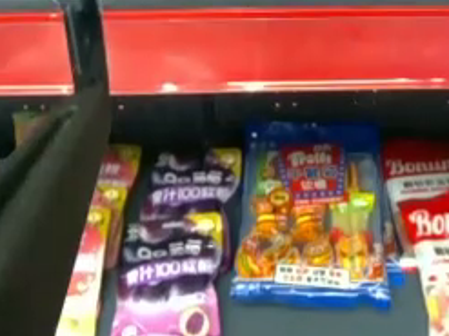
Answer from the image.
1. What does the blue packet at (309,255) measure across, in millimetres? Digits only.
149
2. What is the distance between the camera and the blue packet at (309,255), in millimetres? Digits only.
619
